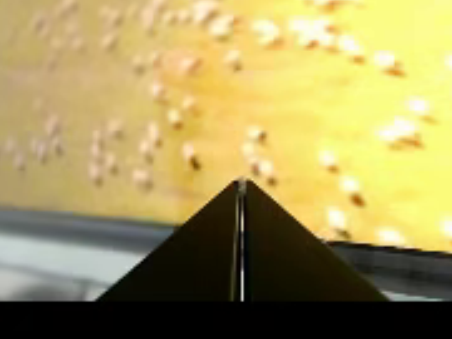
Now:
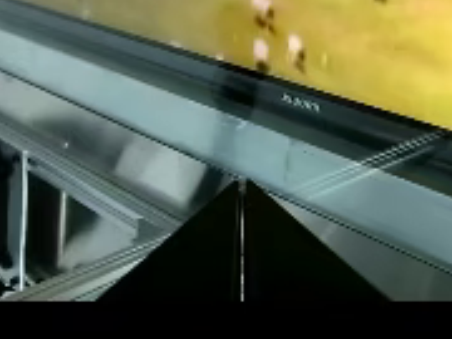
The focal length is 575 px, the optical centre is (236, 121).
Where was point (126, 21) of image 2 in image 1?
[79, 208]
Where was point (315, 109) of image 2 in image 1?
hidden
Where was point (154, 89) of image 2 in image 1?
[110, 253]
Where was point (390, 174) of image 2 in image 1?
hidden
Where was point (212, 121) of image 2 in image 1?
hidden
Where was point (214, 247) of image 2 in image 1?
on the gripper
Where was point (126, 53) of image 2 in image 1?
[82, 231]
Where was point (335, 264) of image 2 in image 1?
on the gripper
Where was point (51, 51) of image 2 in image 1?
[19, 240]
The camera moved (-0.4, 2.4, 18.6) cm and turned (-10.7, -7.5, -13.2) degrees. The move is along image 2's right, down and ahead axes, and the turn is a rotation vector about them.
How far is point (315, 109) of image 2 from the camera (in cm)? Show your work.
Same point in image 1: hidden, so can't triangulate
Estimated depth ~ 36.4 cm
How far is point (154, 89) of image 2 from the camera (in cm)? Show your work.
Same point in image 1: (110, 253)
Lens distortion: small
Without the rotation = (110, 253) rotated by (10.7, 7.5, 13.2) degrees = (175, 120)
Shift in y = 120 - 89 = 31 px
Pixels from centre = 120 - 121 = -1 px
Depth = (focal length * move down - pixels from centre * move ahead) / shift = (575 * 2.4 - (-1) * 18.6) / 31 = (1380 - (-18.6)) / 31 = 1398.6 / 31 = 45.1 cm
